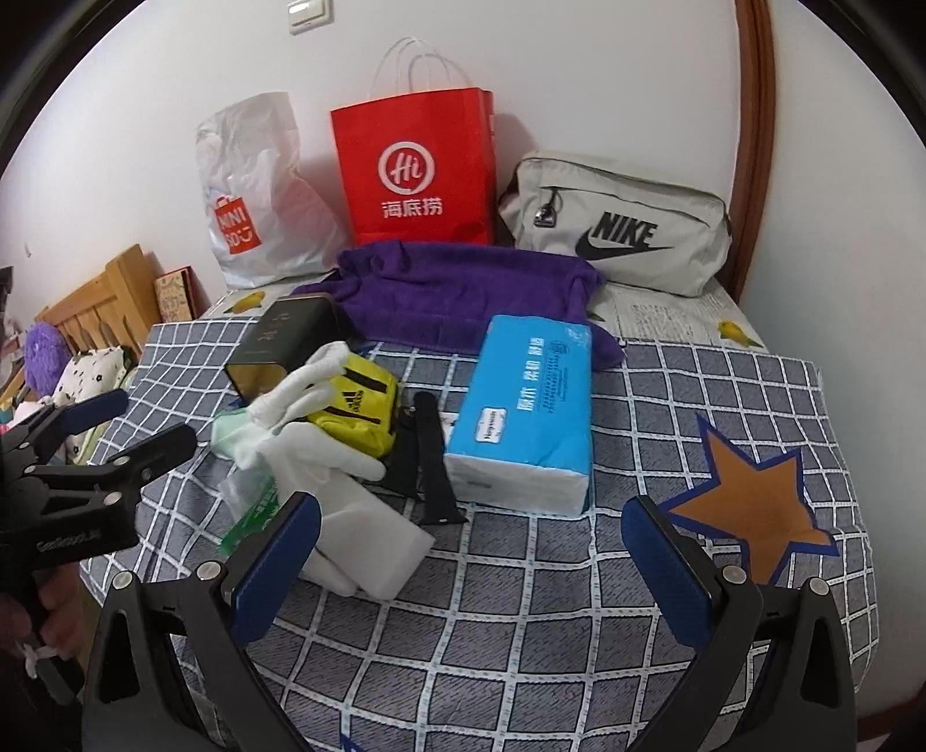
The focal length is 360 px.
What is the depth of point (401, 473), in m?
0.26
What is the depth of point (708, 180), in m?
0.48
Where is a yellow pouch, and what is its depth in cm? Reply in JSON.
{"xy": [358, 419], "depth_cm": 26.0}
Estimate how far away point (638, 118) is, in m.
0.43
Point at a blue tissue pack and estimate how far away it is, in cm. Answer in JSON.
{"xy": [519, 450], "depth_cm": 20.6}
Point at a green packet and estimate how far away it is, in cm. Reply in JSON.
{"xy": [261, 512], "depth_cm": 22.4}
